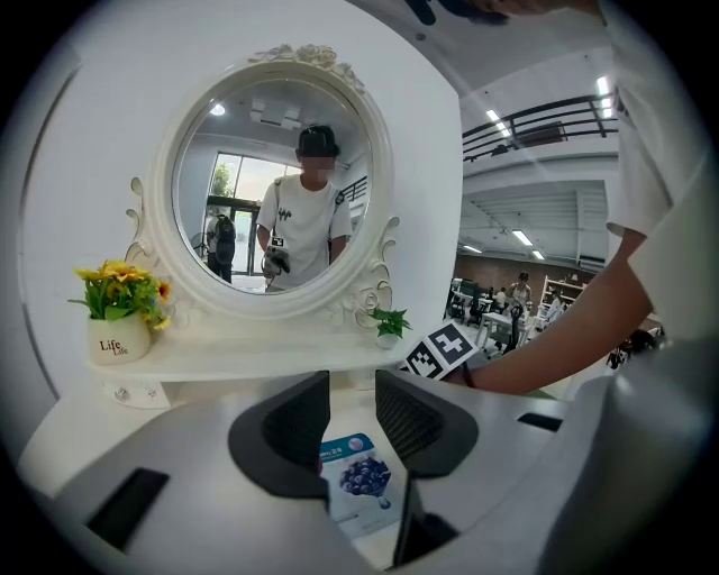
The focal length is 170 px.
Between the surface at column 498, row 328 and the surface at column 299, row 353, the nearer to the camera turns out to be the surface at column 299, row 353.
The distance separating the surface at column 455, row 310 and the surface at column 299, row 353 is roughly 503.9 cm.
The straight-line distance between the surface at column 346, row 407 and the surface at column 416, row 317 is 38.4 cm.
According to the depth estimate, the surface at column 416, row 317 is 57.4 cm from the camera.
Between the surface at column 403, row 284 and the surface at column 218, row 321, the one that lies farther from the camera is the surface at column 403, row 284.
